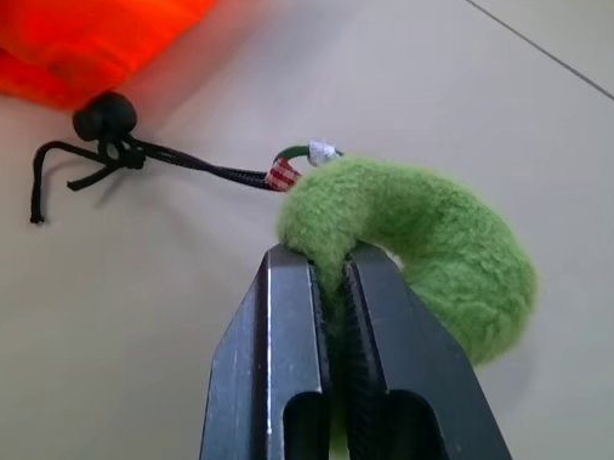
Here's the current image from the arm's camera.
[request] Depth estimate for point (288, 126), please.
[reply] 7.3 inches.
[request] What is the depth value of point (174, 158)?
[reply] 6.2 inches.
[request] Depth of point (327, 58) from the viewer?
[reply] 8.4 inches.
